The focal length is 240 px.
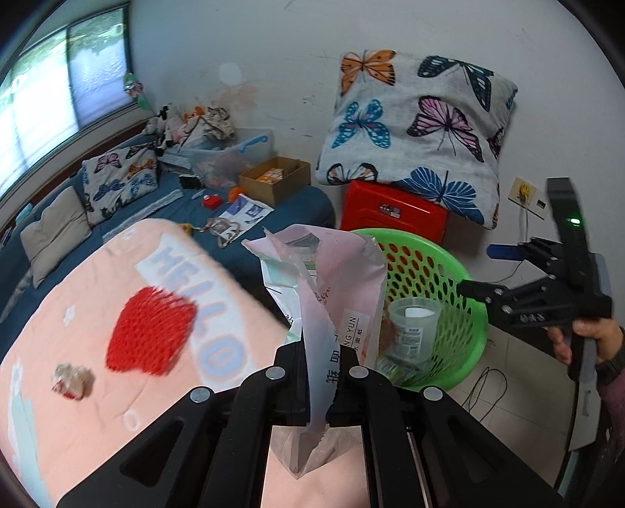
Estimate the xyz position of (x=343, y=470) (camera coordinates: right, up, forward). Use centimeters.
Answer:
(2.8, -18.0, 15.3)

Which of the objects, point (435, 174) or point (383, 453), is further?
point (435, 174)

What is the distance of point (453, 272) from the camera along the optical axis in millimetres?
328

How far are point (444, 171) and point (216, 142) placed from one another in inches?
46.88

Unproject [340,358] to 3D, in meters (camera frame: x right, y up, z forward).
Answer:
(0.012, -0.038, 0.094)

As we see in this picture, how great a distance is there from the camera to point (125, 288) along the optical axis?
308 millimetres

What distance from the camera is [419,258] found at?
37.8 centimetres

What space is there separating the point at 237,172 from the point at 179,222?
0.346 metres

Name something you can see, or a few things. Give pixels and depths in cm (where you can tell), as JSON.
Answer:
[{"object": "butterfly pillow", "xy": [422, 129], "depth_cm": 49.0}, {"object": "crumpled wrapper", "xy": [72, 381]}, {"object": "red mesh", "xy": [150, 330]}, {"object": "pink blanket", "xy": [78, 410]}]

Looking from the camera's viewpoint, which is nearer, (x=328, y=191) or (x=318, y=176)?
(x=318, y=176)

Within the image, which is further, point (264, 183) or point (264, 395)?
point (264, 183)

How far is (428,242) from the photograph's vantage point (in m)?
0.357

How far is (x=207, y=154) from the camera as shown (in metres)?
0.915

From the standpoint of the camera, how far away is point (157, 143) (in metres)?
1.342

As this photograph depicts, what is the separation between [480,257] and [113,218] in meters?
1.943

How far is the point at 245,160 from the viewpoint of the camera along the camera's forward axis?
983 millimetres

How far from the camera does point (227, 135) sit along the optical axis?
1117 millimetres

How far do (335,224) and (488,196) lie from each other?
0.765 metres
